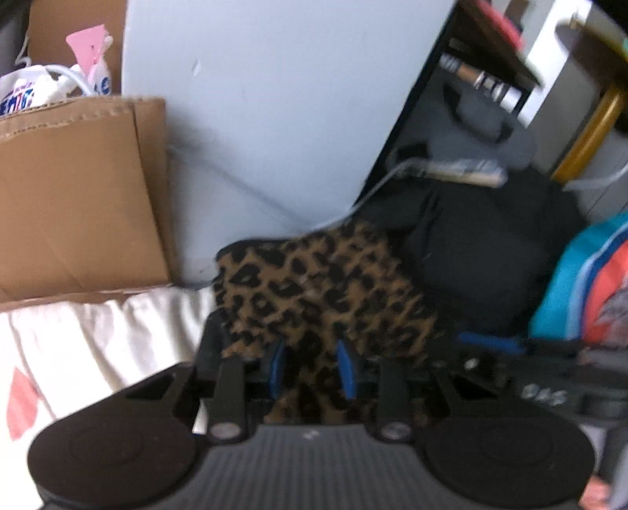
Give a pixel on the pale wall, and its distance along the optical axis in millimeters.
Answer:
(275,98), 183 millimeters

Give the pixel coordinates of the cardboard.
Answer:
(71, 204)

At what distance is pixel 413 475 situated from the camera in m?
0.04

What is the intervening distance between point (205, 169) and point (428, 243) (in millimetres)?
260

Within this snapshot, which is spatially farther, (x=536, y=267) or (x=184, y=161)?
(x=536, y=267)

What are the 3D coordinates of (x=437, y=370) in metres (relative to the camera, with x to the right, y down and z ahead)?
(0.042, 0.031, 0.092)

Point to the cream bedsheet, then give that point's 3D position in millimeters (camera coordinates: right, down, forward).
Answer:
(98, 334), at (-230, 54, 235)

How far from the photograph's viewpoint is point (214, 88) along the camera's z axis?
163 mm

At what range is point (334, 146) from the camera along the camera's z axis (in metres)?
0.23

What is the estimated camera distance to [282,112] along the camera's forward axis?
0.20 meters

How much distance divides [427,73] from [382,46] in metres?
0.05

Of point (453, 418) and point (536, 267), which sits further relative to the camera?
point (536, 267)

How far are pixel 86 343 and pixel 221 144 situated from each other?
9.52 inches

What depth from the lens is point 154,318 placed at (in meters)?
0.26

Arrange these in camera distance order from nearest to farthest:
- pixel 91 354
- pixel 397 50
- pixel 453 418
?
pixel 453 418 < pixel 397 50 < pixel 91 354

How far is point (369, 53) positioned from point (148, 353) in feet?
1.06

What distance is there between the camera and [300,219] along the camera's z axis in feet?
0.99

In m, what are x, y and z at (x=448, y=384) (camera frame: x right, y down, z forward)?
(0.041, 0.032, 0.081)

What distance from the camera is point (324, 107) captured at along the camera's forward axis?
0.20 meters

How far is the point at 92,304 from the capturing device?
24.9cm
